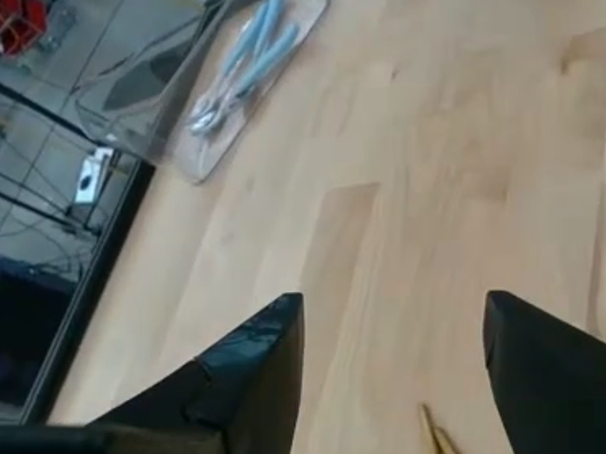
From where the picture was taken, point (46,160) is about 3.567 m away.
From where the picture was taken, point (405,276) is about 0.292 m away.
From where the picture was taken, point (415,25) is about 0.397 m away.
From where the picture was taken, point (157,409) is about 0.062 m away.
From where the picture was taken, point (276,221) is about 0.407 m away.
